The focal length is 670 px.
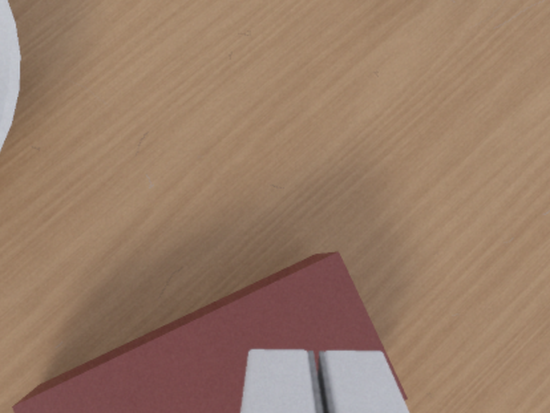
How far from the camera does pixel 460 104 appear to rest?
0.811ft

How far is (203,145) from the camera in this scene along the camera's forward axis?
23.3cm

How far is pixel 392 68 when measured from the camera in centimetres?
24.5

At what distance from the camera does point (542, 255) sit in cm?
24.6

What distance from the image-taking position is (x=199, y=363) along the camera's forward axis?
0.630 feet

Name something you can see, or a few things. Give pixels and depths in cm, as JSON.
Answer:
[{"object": "block", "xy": [186, 384], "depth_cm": 19.1}]

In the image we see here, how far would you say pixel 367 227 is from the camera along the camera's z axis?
23.8 centimetres

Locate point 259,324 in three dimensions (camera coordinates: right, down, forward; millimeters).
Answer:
(-5, 34, 195)

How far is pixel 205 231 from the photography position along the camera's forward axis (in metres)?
0.23

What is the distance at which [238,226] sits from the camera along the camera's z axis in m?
0.23

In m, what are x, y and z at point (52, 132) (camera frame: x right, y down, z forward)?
(-0.077, -0.026, 0.226)
